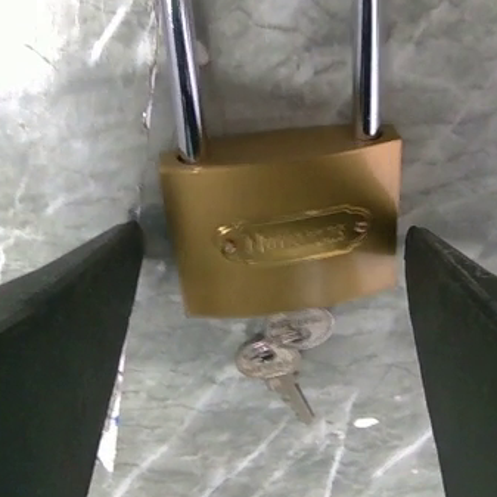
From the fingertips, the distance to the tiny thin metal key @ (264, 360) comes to 5.2 cm.
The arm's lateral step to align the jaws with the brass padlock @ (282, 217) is 0.3 cm to the right.
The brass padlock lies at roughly 13.6 cm from the camera.
